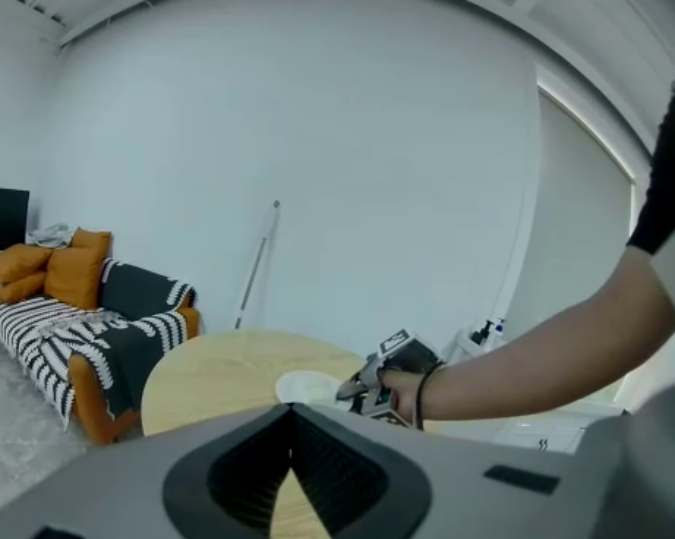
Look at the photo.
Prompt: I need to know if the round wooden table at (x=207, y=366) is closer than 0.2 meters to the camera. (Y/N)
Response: N

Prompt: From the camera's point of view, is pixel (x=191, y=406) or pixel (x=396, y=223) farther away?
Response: pixel (x=396, y=223)

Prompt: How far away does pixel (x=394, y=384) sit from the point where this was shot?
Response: 0.284 meters

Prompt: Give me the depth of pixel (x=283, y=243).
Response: 0.953 meters

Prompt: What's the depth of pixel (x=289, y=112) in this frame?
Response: 0.901 meters

